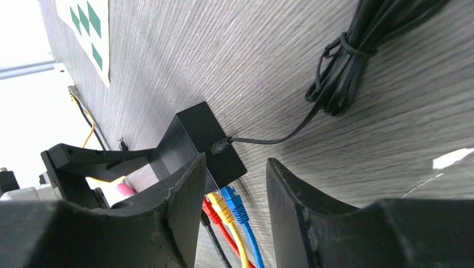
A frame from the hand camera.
**can u tell if the black power lead seen at (385,18) is left or right of gripper
Tell me briefly.**
Right, I think.

